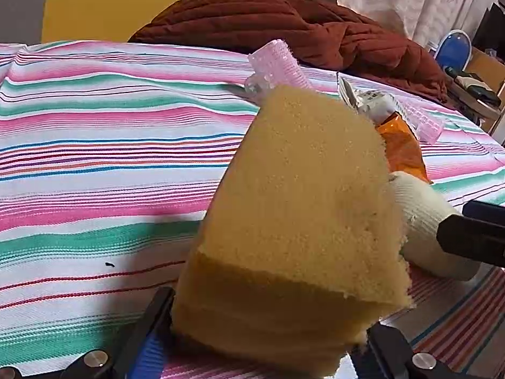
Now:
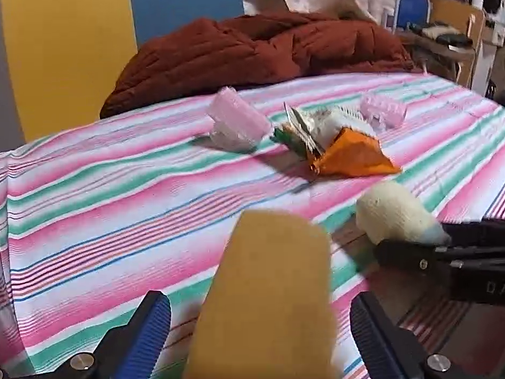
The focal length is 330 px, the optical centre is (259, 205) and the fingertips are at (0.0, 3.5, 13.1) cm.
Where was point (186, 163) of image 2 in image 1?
[213, 102]
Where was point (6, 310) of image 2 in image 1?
out of view
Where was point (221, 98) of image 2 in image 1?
[270, 47]
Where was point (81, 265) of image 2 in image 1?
[63, 163]
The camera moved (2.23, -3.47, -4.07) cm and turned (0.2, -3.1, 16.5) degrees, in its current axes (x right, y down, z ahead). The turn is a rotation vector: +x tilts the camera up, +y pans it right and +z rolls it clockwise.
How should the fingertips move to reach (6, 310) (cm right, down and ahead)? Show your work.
Match in image 1: out of view, so can't triangulate
Depth by eye: about 15.5 cm
Right of the camera: about -15.9 cm
Down from the camera: about 6.6 cm
Offset = (right, down, depth) - fingertips = (-15.9, 6.6, 15.5) - (0.0, 3.5, 13.1) = (-15.9, 3.1, 2.4) cm
Between the fingers? no
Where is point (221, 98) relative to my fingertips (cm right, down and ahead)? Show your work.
Match in image 1: (270, 47)
Lens distortion: too large to triangulate
Depth by eye: about 31.7 cm
Right of the camera: about -3.8 cm
Down from the camera: about -10.8 cm
Offset = (right, down, depth) - fingertips = (-3.8, -10.8, 31.7) - (0.0, 3.5, 13.1) = (-3.8, -14.3, 18.6) cm
Between the fingers? no
